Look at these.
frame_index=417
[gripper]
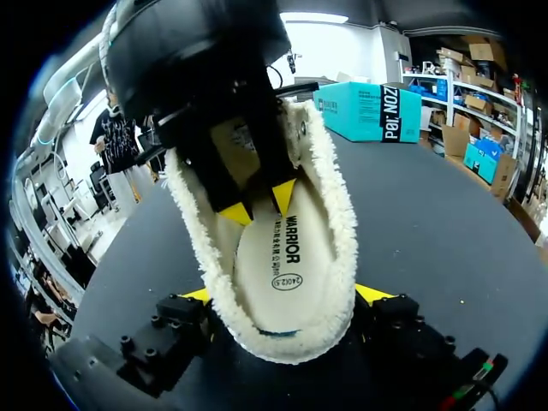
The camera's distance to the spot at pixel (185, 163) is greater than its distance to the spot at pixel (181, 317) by 4 cm.
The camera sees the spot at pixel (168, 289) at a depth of 12 cm.
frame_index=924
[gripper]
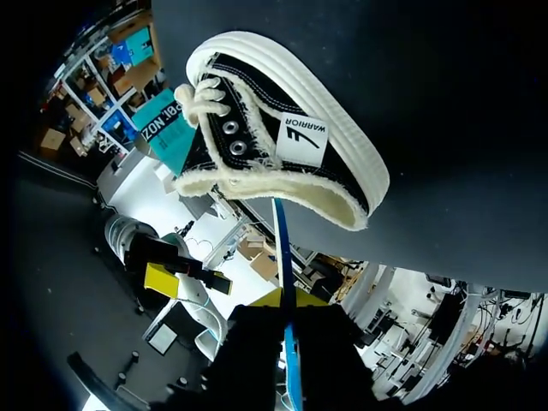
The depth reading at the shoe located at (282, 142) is 11 cm.
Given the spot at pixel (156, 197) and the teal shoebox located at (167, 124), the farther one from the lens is the spot at pixel (156, 197).
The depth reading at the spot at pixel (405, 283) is 176 cm.
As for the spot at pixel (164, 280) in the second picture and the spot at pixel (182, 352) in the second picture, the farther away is the spot at pixel (182, 352) in the second picture.
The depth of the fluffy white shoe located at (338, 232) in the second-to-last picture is 8 cm.
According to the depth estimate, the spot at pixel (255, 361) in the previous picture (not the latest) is 8 cm from the camera.
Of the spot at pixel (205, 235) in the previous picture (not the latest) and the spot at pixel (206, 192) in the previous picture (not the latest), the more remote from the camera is the spot at pixel (206, 192) in the previous picture (not the latest).
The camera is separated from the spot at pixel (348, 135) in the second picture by 12 cm.
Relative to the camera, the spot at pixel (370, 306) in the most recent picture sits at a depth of 150 cm.
